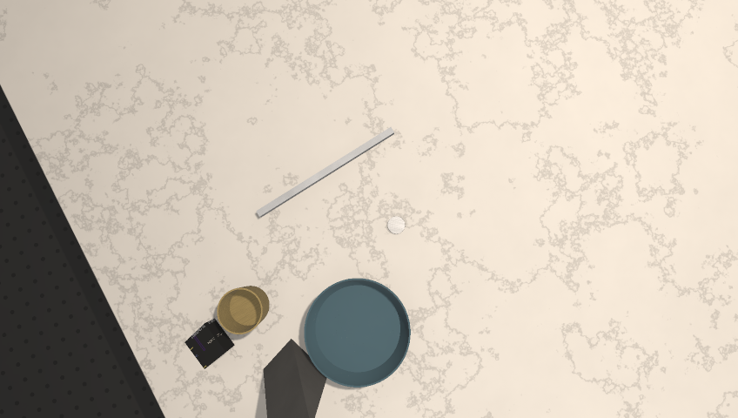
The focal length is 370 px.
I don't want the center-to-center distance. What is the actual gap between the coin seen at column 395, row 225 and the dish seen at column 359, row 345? 6.5 cm
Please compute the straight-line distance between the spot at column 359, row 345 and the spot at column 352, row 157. 23.0 cm
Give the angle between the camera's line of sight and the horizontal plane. 85 deg
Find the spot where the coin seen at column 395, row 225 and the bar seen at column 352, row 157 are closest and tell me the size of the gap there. 8.8 cm
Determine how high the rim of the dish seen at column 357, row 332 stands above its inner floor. 1.9 cm
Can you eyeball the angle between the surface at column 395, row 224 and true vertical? 90 deg
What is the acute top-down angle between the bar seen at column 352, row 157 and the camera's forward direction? 57 deg
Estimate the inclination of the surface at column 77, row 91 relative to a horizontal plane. 0 deg
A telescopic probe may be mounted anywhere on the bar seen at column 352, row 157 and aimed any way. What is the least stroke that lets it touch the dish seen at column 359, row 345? 11.8 cm
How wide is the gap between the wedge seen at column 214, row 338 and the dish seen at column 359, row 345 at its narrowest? 9.0 cm
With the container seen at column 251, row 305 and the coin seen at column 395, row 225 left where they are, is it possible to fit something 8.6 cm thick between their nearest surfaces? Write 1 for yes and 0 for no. 1
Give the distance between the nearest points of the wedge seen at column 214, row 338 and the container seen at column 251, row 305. 1.8 cm
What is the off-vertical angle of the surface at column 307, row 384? 0 deg
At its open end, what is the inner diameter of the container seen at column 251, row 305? 4.8 cm
